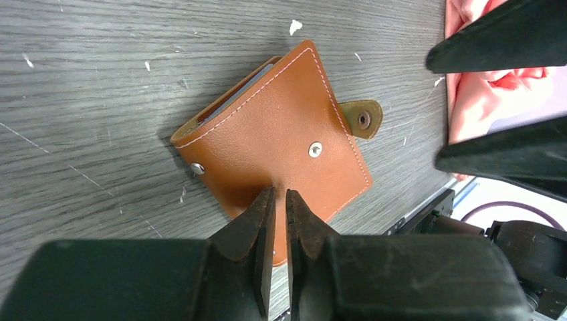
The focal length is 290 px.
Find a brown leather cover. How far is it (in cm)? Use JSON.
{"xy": [249, 145], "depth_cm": 13.2}
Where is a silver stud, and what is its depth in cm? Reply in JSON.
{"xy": [197, 168], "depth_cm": 12.3}
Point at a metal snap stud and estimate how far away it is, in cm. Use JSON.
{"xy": [365, 118], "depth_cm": 15.6}
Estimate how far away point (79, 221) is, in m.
0.105
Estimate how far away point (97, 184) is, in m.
0.107
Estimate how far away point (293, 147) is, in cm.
14.8
